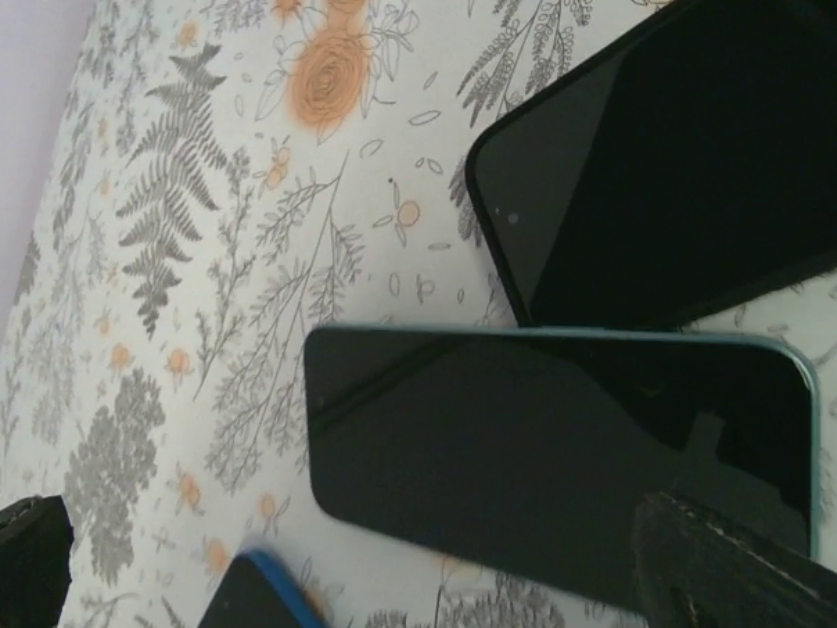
(1) If the robot pushed the blue-edged phone at (259, 614) sideways toward the black phone at (496, 438), would it push to the right or left, as seen by the camera?
Solution: Right.
(2) If the robot turns its camera a little to the left, does the blue-edged phone at (259, 614) move toward the middle of the view?
Solution: Yes.
